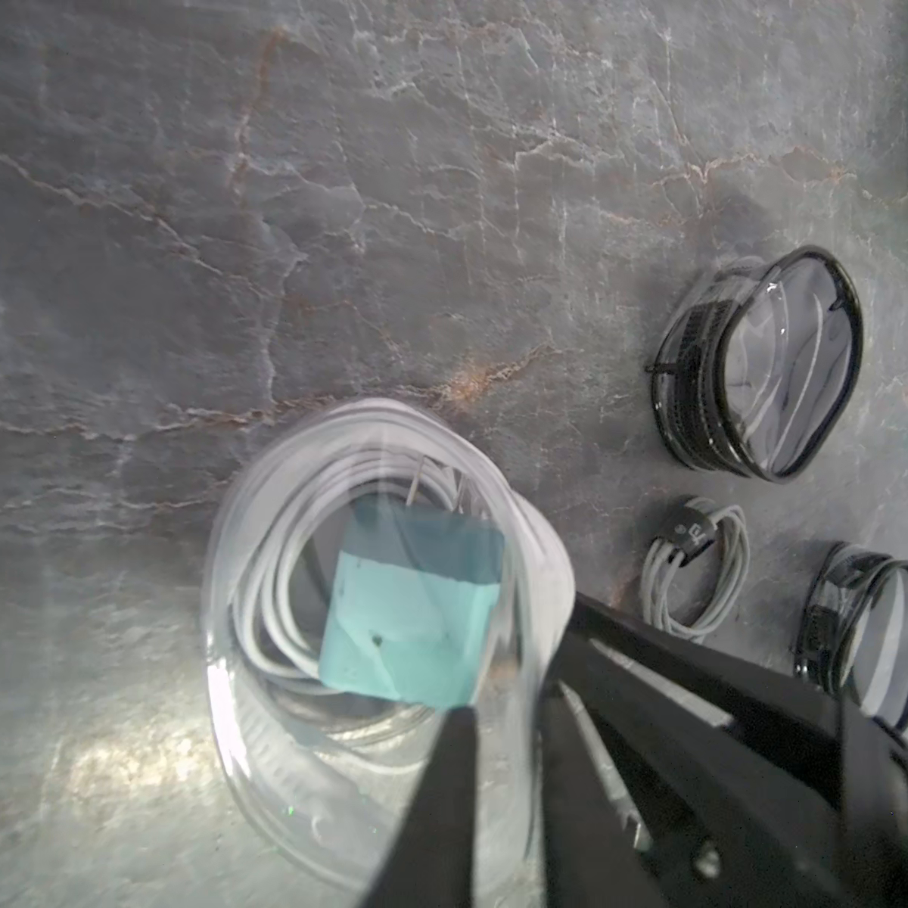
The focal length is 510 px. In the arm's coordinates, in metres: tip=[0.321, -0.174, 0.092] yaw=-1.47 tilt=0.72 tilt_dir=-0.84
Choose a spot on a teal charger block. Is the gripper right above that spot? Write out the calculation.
Teal charger block: pixel (431, 654)
Spot straight below the gripper: (428, 675)
Offset right in the picture ≈ 0.001 m
Offset up in the picture ≈ 0.005 m
Picture right, in the arm's axes = (cos(yaw), sin(yaw)) = (cos(-1.47), sin(-1.47)) = (0.101, -0.995)
Picture up, in the arm's axes = (-sin(yaw), cos(yaw)) = (0.995, 0.101)
Move = offset right × picture right + offset up × picture up = 0.001 × (0.101, -0.995) + 0.005 × (0.995, 0.101) = (0.005, 0.000) m
Goal = tip + move = (0.321, -0.174) + (0.005, 0.000) = (0.326, -0.174) m
Distance to move = √(0.005² + 0.000²) = 0.005 m
Lined up (within 0.02 m)? 0.005 < 0.02, so yes
